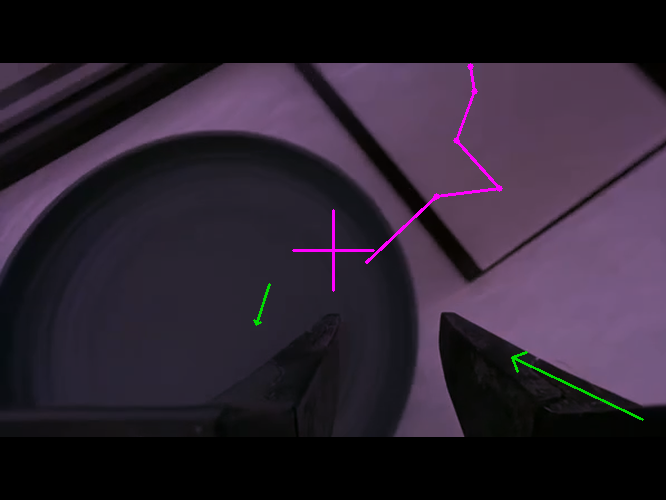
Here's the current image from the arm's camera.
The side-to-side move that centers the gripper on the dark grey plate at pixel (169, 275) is 0.12 m to the left.
